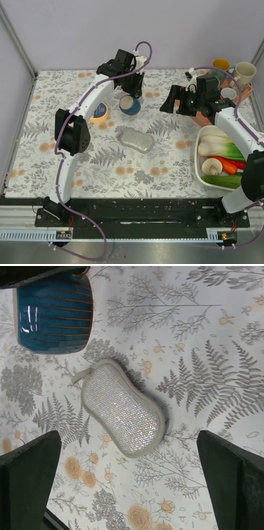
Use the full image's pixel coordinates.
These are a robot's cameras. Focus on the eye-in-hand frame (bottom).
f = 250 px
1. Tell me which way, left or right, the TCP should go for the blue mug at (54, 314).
Left.
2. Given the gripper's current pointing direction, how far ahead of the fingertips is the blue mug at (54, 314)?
Approximately 10.3 cm.
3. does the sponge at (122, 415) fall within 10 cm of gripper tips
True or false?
False.
